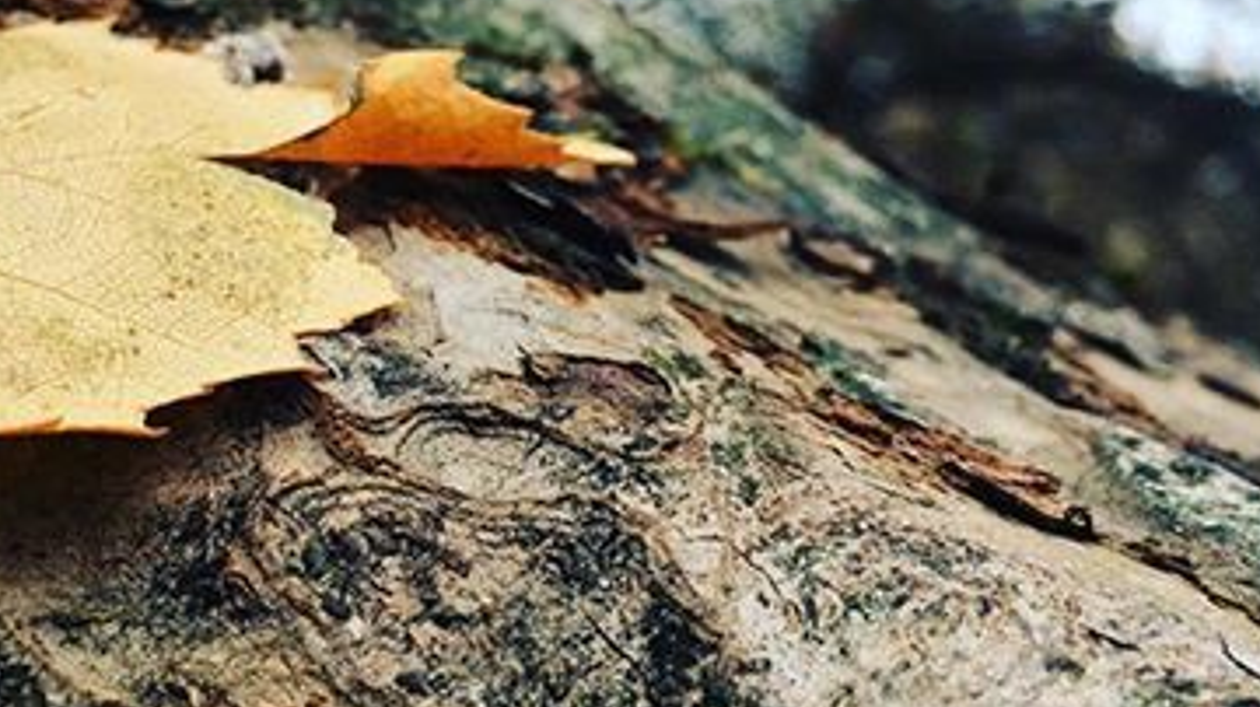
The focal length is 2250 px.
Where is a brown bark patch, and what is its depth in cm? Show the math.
Pixel: (974, 470)
Opposite edges: (831, 407), (1093, 526)
Span in the image = sqrt((1093 - 831)^2 + (526 - 407)^2) = 288 px
Real span: about 1.7 cm
Depth = focal length * real span / span in the image = 2250 * 1.7 / 288 = 13.3 cm
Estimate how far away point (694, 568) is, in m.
0.12
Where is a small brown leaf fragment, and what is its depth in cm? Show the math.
Pixel: (439, 124)
Opposite edges: (257, 155), (631, 159)
Span in the image = sqrt((631 - 257)^2 + (159 - 155)^2) = 374 px
Real span: about 2.4 cm
Depth = focal length * real span / span in the image = 2250 * 2.4 / 374 = 14.4 cm
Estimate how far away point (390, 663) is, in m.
0.12
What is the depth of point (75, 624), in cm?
11.8
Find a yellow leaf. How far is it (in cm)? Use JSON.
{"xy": [1, 229], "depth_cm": 12.7}
